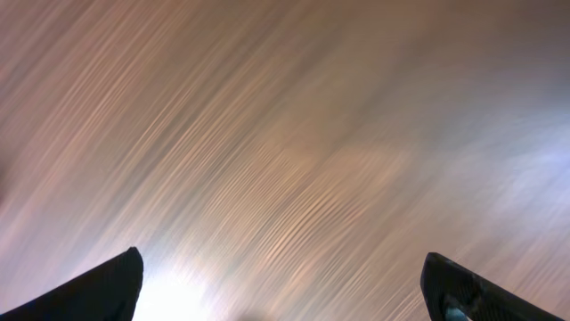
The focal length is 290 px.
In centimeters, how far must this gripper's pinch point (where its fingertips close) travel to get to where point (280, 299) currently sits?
14.7

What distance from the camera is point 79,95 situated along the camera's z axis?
231mm

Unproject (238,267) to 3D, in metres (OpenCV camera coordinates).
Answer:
(-0.034, 0.084, 0.224)

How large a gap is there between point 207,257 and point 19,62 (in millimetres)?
220

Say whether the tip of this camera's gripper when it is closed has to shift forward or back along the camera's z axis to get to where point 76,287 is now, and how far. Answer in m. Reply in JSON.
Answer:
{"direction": "back", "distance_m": 0.028}

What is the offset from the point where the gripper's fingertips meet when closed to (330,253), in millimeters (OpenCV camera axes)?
(38, 37, 128)

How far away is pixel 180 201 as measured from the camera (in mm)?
227

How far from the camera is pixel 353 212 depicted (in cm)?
22.2

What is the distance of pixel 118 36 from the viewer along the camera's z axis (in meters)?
0.231

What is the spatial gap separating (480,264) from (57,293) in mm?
260

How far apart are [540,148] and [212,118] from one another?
0.254 metres

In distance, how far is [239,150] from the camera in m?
0.226

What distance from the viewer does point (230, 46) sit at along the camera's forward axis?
0.749 feet

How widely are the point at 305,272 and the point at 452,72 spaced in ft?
0.632

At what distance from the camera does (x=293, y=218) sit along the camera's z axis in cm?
22.4

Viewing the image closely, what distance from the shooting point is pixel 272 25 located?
22.8 centimetres

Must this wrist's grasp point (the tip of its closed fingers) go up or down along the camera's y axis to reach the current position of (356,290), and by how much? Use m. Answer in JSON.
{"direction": "down", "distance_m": 0.065}

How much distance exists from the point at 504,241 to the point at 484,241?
0.049 feet

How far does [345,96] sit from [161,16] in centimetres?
16.0

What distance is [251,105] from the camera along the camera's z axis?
22.7 centimetres

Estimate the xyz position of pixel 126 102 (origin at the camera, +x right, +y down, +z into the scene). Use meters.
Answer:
(-0.125, -0.046, 0.230)

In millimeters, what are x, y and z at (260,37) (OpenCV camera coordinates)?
(-17, -97, 228)
